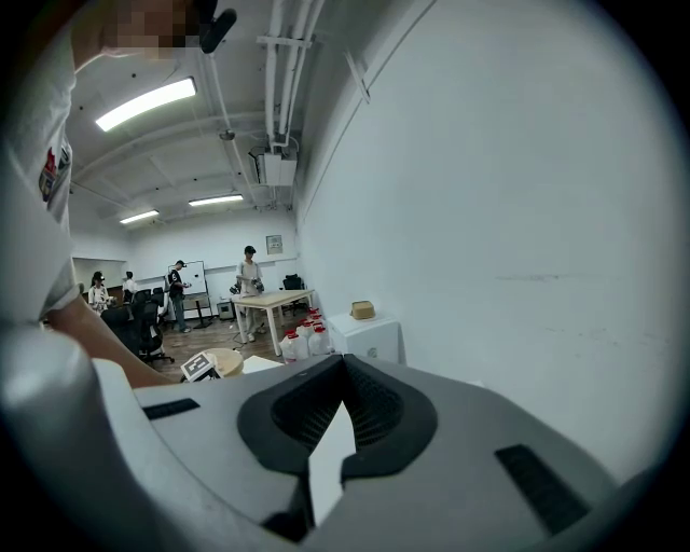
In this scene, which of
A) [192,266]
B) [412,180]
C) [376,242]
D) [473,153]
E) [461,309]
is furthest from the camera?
[192,266]

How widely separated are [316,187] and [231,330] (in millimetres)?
3622

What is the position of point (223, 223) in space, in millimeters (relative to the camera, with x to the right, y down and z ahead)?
(-3732, -1575, 4307)

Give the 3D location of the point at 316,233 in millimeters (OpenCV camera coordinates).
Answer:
(-401, -615, 2404)

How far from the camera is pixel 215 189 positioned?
3357mm

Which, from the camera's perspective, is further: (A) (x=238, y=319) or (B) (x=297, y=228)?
(B) (x=297, y=228)

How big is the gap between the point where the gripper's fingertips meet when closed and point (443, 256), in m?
0.541

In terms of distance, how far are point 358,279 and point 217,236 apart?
17.047 ft

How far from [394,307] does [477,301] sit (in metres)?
0.445

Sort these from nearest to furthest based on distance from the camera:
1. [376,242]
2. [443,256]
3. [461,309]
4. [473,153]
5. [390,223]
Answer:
[473,153] → [461,309] → [443,256] → [390,223] → [376,242]

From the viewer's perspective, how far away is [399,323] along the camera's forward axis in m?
0.775

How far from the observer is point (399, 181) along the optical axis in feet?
2.113

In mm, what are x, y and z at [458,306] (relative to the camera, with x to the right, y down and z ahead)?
(380, 108, 462)

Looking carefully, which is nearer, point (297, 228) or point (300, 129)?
point (300, 129)

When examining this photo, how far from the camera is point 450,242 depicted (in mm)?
470

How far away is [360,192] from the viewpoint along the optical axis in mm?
986

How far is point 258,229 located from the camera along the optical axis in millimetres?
4760

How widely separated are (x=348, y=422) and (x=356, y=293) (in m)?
0.966

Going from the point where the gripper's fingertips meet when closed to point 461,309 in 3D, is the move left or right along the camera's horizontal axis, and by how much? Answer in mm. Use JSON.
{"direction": "right", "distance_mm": 393}

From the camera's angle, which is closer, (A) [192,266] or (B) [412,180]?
(B) [412,180]

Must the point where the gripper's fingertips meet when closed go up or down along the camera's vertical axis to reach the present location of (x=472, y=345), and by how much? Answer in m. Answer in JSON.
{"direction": "down", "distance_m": 0.175}

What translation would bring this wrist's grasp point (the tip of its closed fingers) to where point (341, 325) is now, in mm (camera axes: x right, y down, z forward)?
(-1, 197, 665)

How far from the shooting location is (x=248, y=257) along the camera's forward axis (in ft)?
9.843

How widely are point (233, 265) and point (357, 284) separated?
4.835 m

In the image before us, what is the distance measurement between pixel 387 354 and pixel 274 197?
483.8 centimetres

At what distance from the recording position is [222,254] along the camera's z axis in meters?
4.355

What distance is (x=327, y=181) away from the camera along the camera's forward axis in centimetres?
162.5
